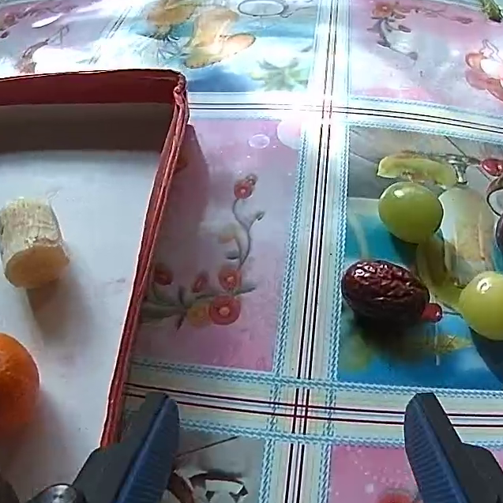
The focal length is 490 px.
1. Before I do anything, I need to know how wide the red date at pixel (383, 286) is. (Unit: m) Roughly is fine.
I'd say 0.03 meters.
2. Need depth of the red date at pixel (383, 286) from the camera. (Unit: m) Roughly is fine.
That's 0.17 meters.
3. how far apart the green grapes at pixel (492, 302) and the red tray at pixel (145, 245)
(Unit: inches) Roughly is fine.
Somewhere around 5 inches.
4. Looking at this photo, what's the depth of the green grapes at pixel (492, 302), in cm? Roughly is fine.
16 centimeters from the camera.
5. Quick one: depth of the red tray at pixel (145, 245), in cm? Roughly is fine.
It's 16 centimeters away.
